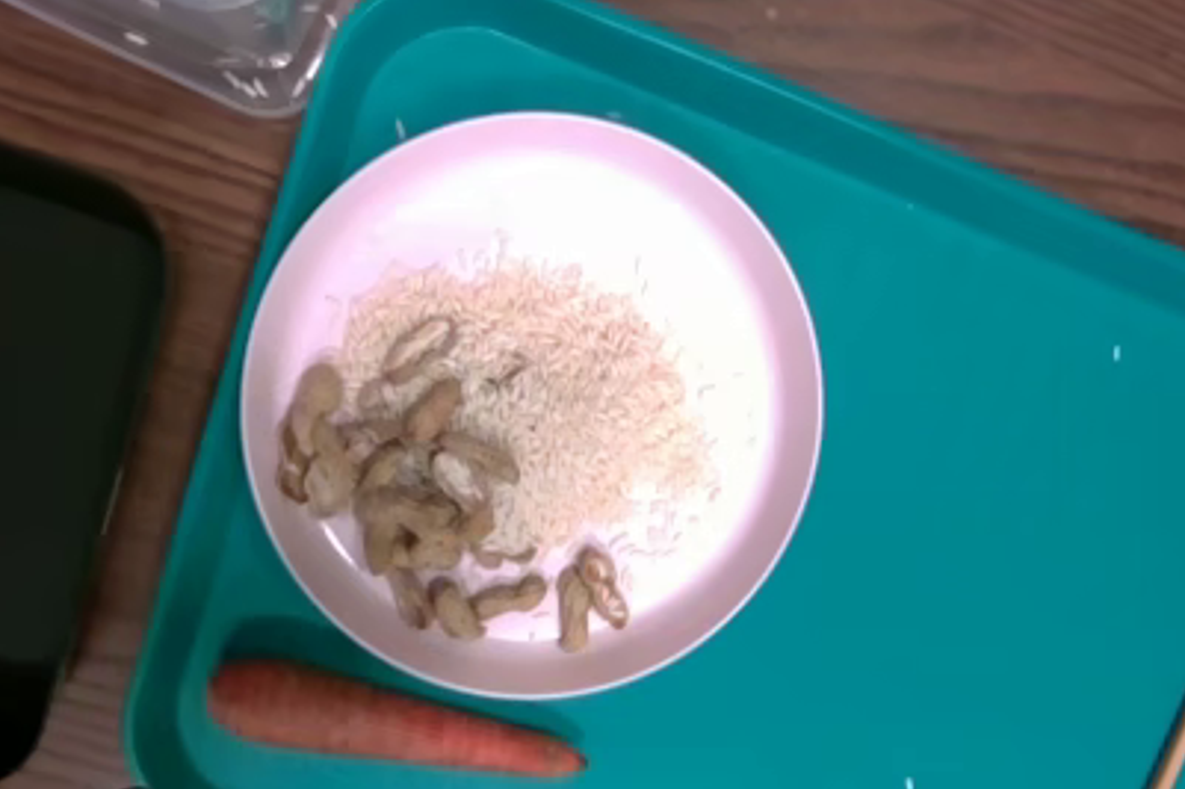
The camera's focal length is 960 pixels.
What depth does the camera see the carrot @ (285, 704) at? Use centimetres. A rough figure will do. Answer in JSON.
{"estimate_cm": 31}
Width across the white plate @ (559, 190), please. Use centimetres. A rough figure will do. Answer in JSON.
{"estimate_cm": 19}
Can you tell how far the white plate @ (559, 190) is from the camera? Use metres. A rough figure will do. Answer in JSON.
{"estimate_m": 0.31}
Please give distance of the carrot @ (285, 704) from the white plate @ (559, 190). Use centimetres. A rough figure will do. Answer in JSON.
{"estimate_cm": 19}
